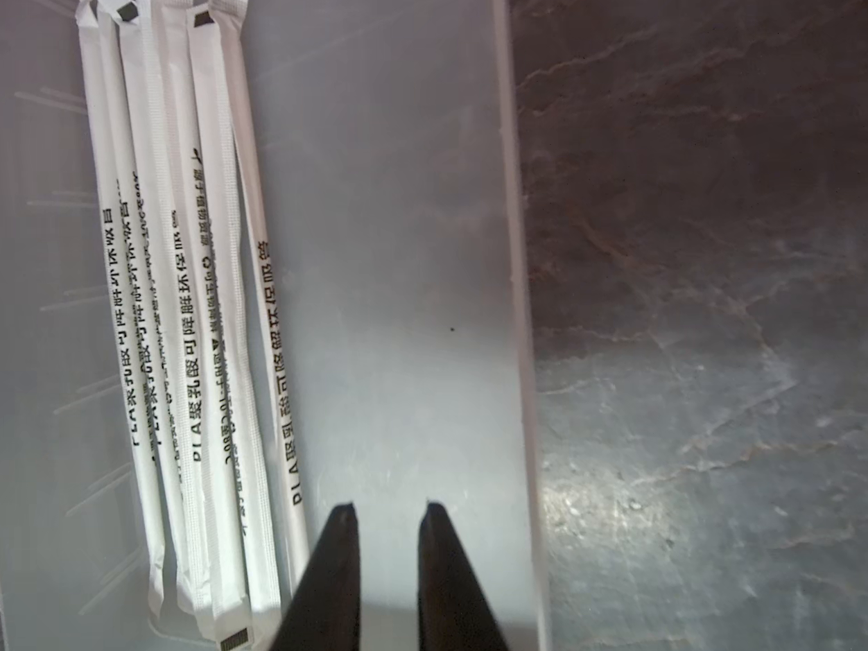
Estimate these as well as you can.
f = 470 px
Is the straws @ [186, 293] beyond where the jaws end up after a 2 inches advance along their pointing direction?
Yes
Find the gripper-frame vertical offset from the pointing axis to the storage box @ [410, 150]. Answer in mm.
It's 51 millimetres up.
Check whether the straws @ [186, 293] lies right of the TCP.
No
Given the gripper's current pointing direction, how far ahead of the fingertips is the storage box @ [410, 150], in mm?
Close to 97 millimetres.
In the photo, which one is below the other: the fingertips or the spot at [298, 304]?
The fingertips appear below the spot at [298, 304] in the photo.
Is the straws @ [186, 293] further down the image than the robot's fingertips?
No.
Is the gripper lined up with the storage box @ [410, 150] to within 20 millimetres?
No
